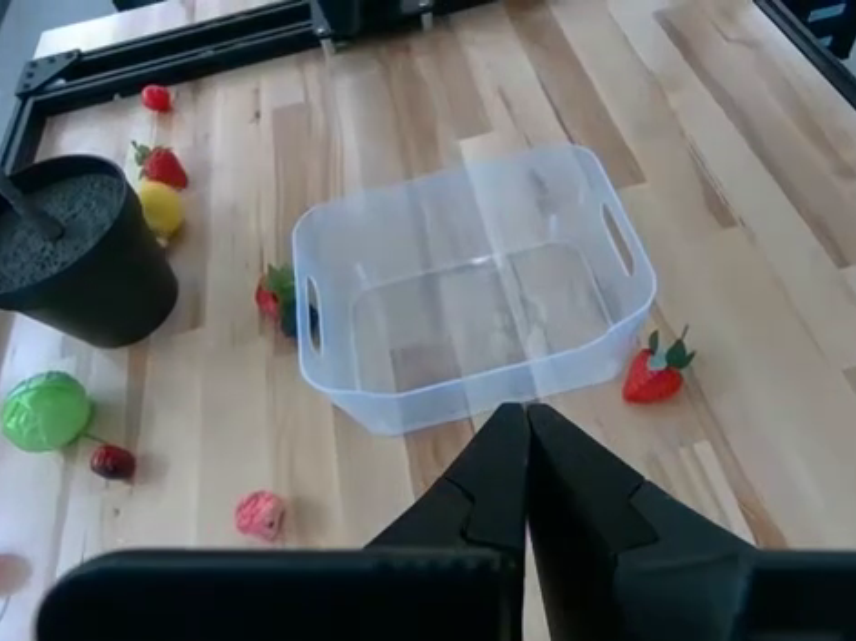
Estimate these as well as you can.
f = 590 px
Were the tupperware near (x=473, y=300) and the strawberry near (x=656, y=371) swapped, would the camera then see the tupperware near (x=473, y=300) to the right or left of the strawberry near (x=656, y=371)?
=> right
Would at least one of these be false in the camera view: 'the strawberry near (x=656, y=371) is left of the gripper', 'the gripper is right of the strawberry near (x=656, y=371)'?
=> yes
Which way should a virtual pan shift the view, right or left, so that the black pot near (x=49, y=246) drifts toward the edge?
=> right
